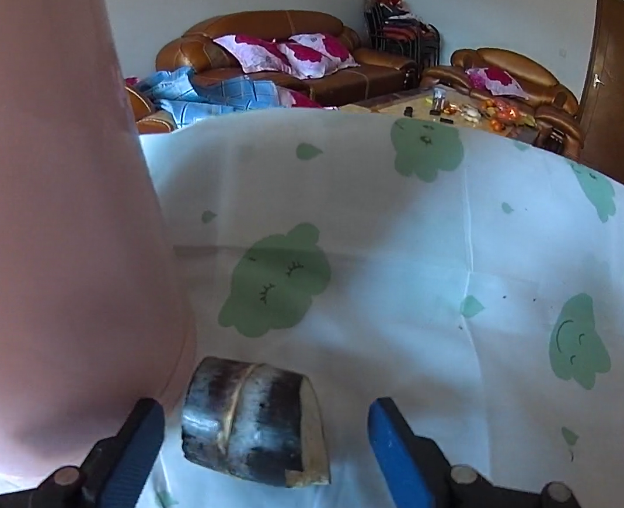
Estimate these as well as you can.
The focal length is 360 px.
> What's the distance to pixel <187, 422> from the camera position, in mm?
It's roughly 88 mm from the lens.
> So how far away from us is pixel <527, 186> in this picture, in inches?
About 7.5 in from the camera.
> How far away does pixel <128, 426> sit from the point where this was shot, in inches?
I'd say 3.2 in.
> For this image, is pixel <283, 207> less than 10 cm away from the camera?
No.
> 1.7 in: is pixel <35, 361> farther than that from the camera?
Yes.
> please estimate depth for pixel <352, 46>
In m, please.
Depth: 2.984 m.
